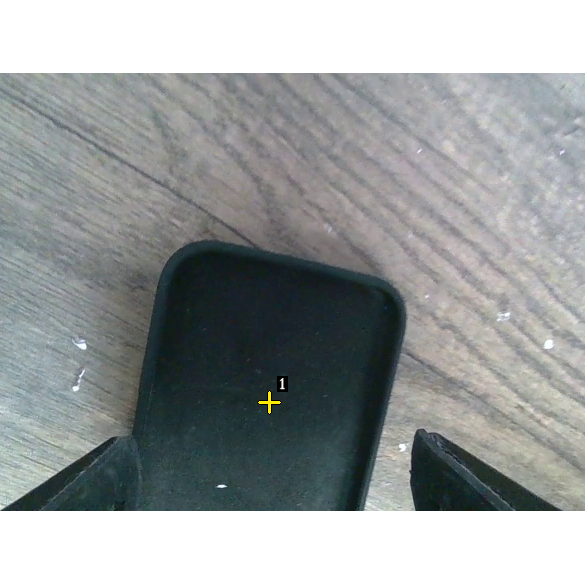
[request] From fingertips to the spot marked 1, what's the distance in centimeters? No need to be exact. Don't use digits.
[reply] three centimetres
